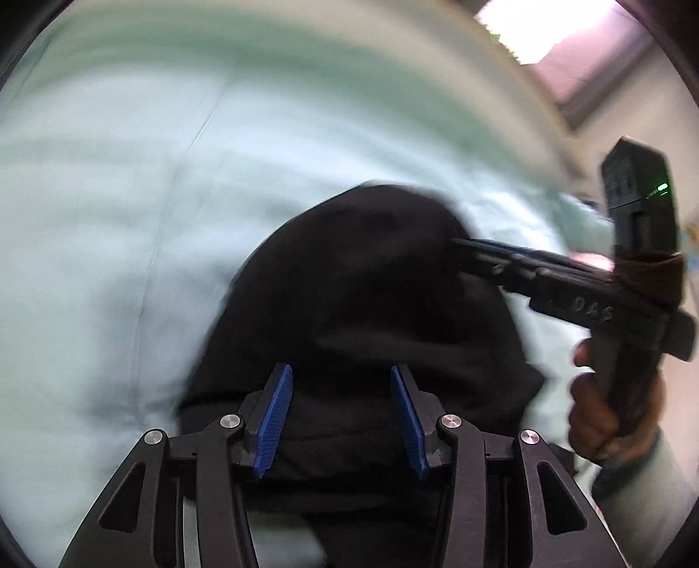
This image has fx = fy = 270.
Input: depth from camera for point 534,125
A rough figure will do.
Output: 36 cm
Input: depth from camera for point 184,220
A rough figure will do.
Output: 15 cm
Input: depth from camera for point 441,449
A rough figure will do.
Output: 7 cm
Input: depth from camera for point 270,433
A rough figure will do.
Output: 8 cm
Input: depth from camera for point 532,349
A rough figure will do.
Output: 26 cm
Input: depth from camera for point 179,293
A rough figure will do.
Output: 14 cm
